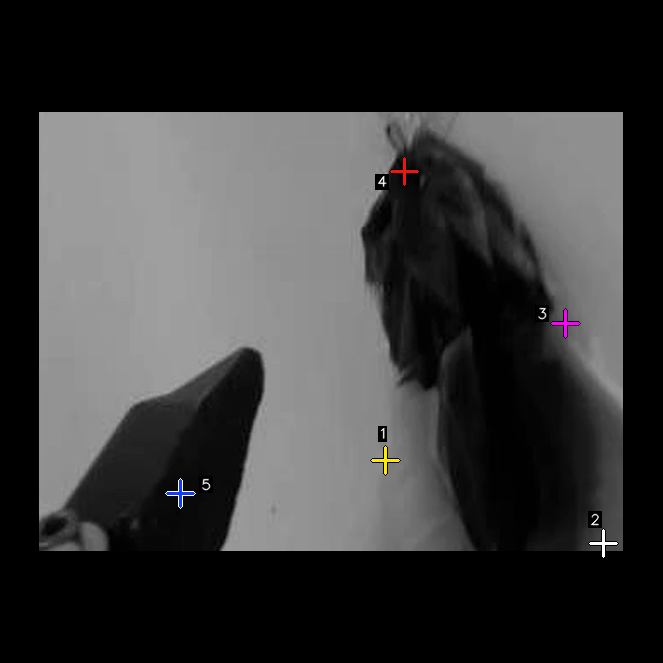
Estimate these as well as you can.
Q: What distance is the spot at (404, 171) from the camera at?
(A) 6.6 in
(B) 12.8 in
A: (A)
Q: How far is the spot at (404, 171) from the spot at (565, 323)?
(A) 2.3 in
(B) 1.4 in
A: (A)
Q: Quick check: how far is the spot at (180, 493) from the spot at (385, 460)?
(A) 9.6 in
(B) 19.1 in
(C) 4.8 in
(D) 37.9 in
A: (C)
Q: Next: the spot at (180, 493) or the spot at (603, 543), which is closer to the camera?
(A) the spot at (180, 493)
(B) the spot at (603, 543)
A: (A)
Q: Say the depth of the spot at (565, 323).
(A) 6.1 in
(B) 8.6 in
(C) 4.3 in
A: (A)
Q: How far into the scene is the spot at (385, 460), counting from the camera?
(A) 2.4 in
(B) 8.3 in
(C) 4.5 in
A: (B)
